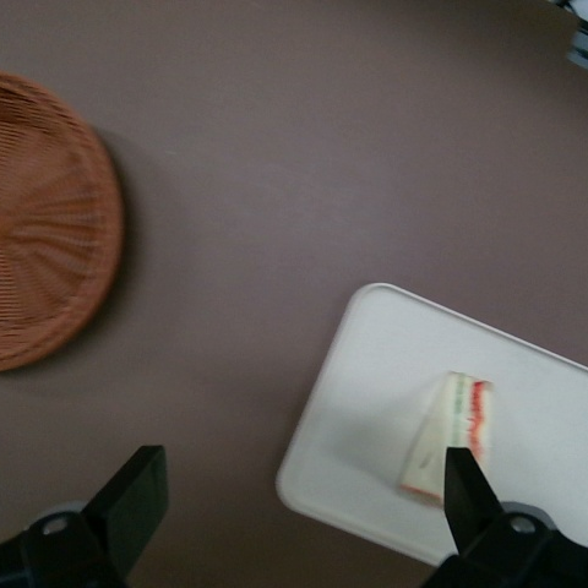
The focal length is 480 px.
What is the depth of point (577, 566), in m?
0.10
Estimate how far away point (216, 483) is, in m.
0.52
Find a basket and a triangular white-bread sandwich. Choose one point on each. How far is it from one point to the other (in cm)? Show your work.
Basket: at (36, 199), depth ~ 49.5 cm
Triangular white-bread sandwich: at (457, 419), depth ~ 51.9 cm
Gap in the image plane ~ 50.6 cm
Depth gap = 51.9 - 49.5 = 2.4 cm
Distance = sqrt(gap in the image plane**2 + depth gap**2) = sqrt(50.6**2 + 2.4**2) = 50.7 cm
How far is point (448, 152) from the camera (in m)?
0.51
